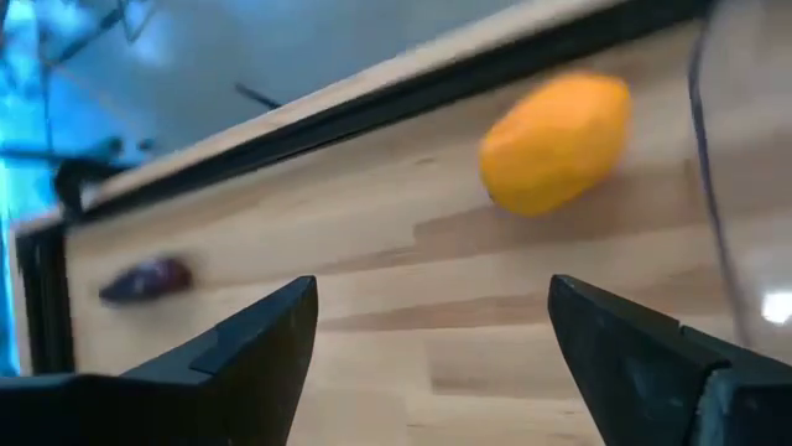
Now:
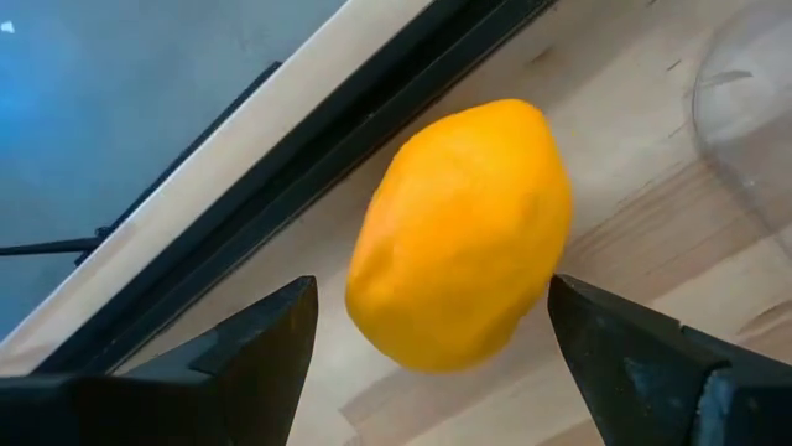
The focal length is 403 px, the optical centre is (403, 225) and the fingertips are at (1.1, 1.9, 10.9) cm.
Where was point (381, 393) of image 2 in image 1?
[456, 220]
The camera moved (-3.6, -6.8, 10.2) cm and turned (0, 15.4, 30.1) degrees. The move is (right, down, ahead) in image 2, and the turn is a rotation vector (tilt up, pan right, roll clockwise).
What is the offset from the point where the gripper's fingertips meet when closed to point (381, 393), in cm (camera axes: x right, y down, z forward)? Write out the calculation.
In image 1: (456, 220)
Lens distortion: small
Corrected for the turn = (456, 220) rotated by (0, -15.4, -30.1) degrees = (342, 222)
Shift in y = 222 − 393 = -171 px
Pixels from centre = 222 − 225 = -3 px
Depth = (focal length × move down − pixels from centre × move ahead) / shift = (403 × (-6.8) − (-3) × 10.2) / (-171) = (-2740.4 − (-30.6)) / (-171) = -2709.8 / (-171) = 15.8 cm
Right of the camera = (x − centre x) × depth / focal length = (381 − 403) × 15.8 / 403 = -0.9 cm
Down from the camera = (y − centre y) × depth / focal length = (393 − 225) × 15.8 / 403 = 6.6 cm
From the fingertips = (right, down, depth) − fingertips = (-0.9, 6.6, 15.8) − (1.1, 1.9, 10.9) = (-2.0, 4.7, 4.9) cm
Between the fingers? no
